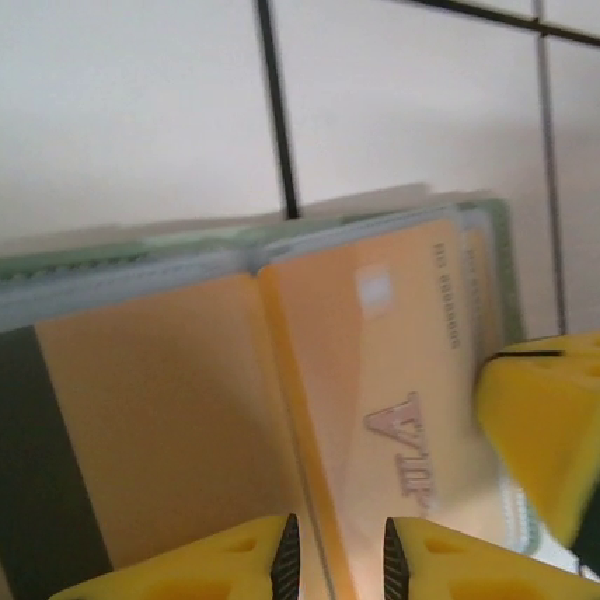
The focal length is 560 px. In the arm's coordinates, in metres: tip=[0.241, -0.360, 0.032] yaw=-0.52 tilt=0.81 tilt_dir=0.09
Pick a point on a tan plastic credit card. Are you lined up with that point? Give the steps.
Tan plastic credit card: pixel (372, 328)
Going straight down, the gripper lands at: (294, 520)
Error right in the picture ≈ 0.019 m
Error up in the picture ≈ 0.036 m
Picture right, in the arm's axes = (cos(yaw), sin(yaw)) = (cos(-0.52), sin(-0.52)) = (0.868, -0.497)
Picture up, in the arm's axes = (-sin(yaw), cos(yaw)) = (0.497, 0.868)
Move = error right × picture right + error up × picture up = 0.019 × (0.868, -0.497) + 0.036 × (0.497, 0.868) = (0.034, 0.022) m
New position = tip + move = (0.241, -0.360) + (0.034, 0.022) = (0.275, -0.338) m
Length of the move = √(0.034² + 0.022²) = 0.040 m
Lined up (within 0.02 m)? 0.040 ≥ 0.02, so no
